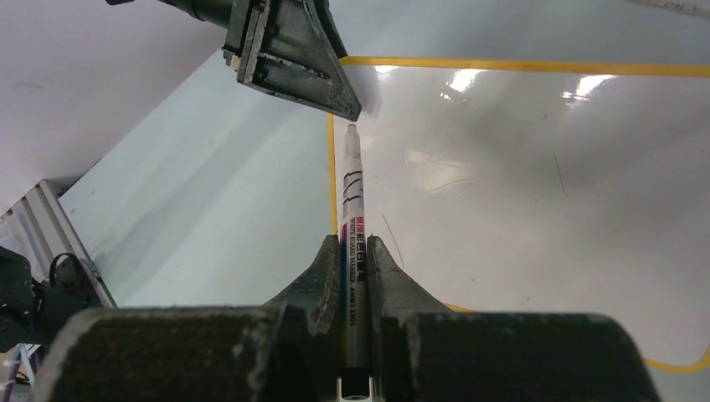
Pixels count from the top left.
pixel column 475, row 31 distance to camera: 48.8 centimetres
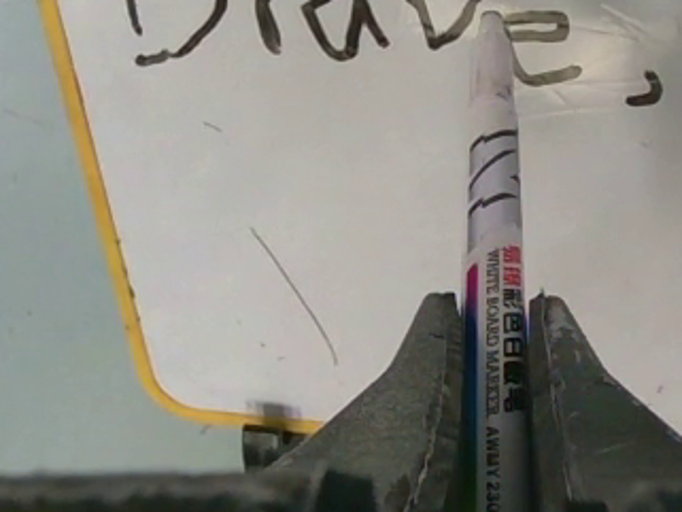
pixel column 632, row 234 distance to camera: 24.5 centimetres
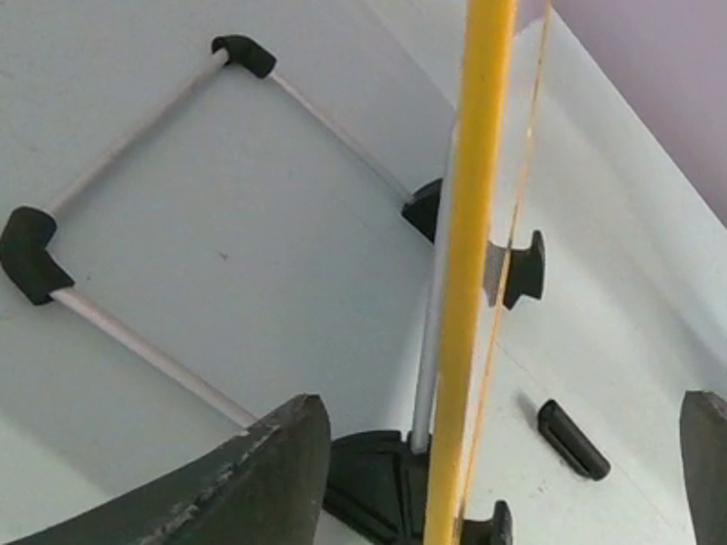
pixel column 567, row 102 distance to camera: 57.3 centimetres
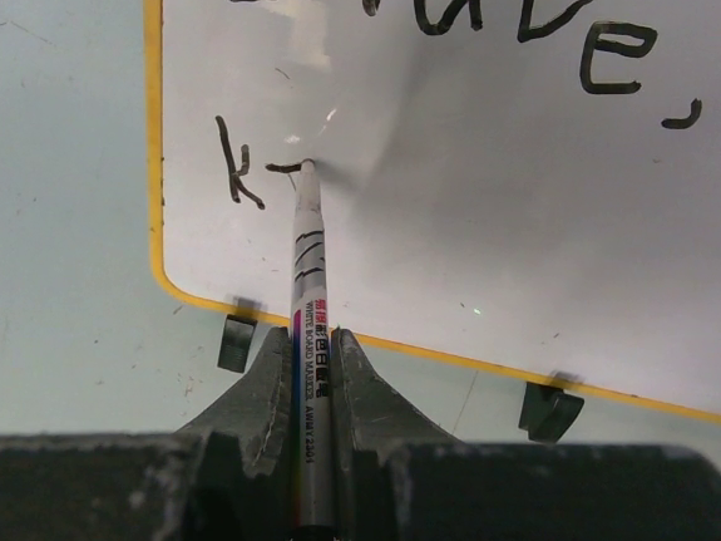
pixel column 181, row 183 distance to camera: 19.8 centimetres
